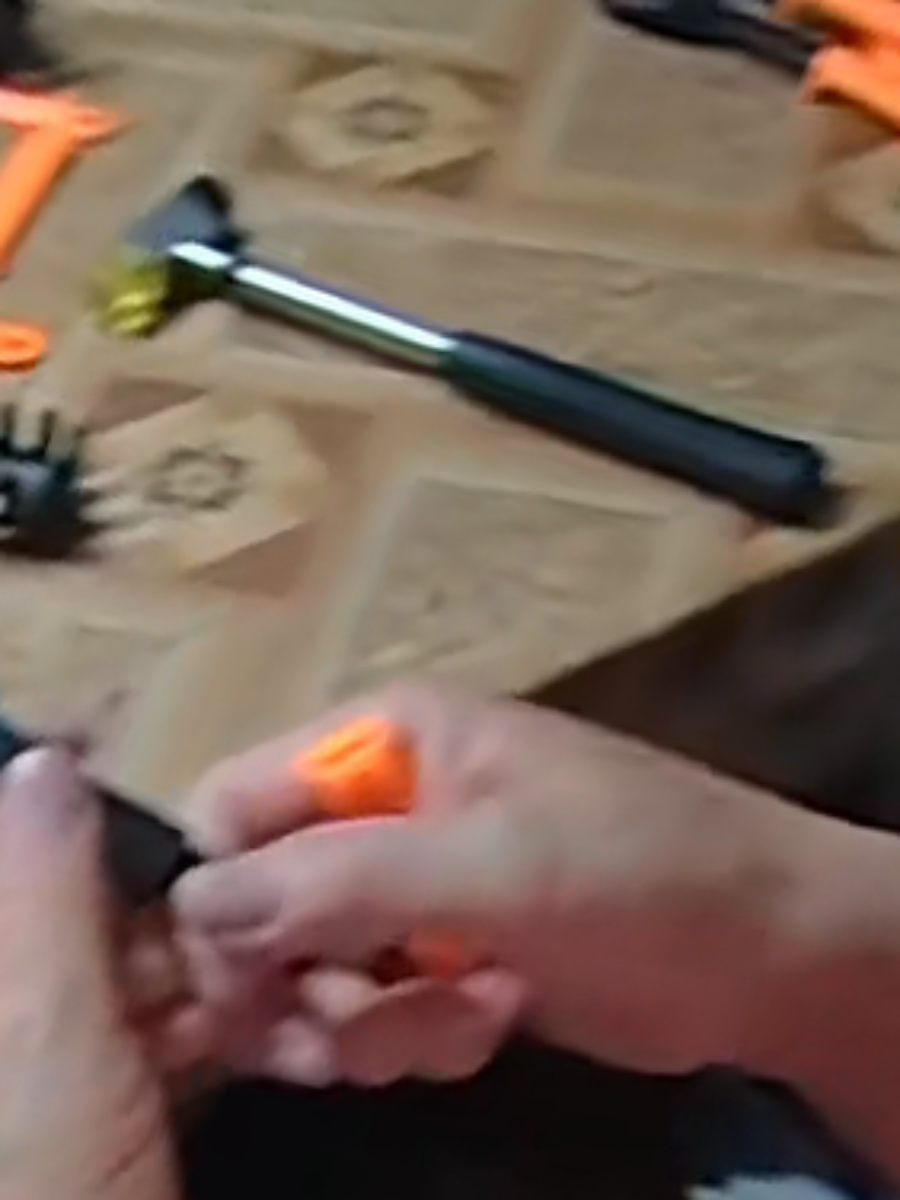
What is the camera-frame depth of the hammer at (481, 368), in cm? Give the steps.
Edges: (119, 255), (829, 462)
Real size parallel to the image plane ≈ 20.9 cm
Size in the image = √((829 - 119)² + (462 - 255)²) = 740 px
Focal length ≈ 1960 px
Distance from the camera = focal length × real size / size in the image = 1960 × 20.9 / 740 = 55.4 cm
